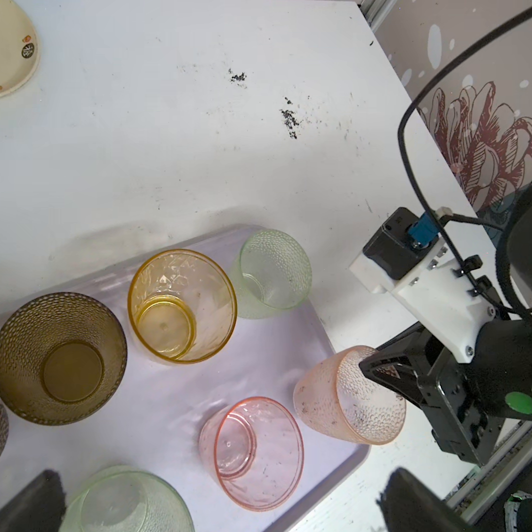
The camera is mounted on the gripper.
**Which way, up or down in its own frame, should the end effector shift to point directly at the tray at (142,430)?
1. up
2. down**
2.

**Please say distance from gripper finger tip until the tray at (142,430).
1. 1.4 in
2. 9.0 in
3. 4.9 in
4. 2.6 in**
2.

